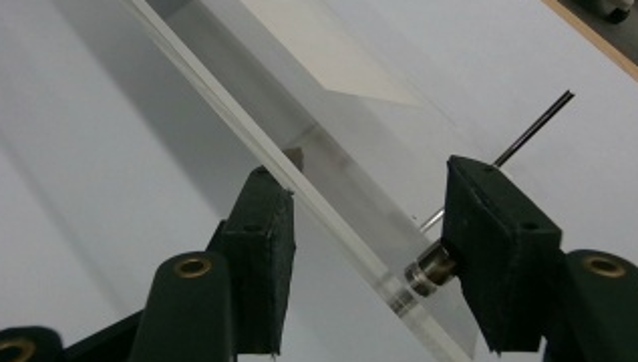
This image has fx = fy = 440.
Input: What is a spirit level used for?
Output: A spirit level is used to check whether a surface is perfectly horizontal or vertical.
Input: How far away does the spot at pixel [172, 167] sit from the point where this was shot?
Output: 241 mm.
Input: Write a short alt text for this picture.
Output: Dark robot gripper fingers around a transparent sheet and a small metal part on a pale surface.
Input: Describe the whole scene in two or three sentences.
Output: Two dark gripper fingers reach in from the bottom of the view, on either side of the edge of a clear panel. A short shiny metal cylinder sits by the right finger, and a thin metal rod sticks out behind that finger. The surface below is pale, with soft shadows across it.
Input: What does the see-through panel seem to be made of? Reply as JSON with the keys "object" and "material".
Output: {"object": "see-through panel", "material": "clear plastic or glass"}
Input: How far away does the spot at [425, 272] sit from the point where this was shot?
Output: 93 mm.
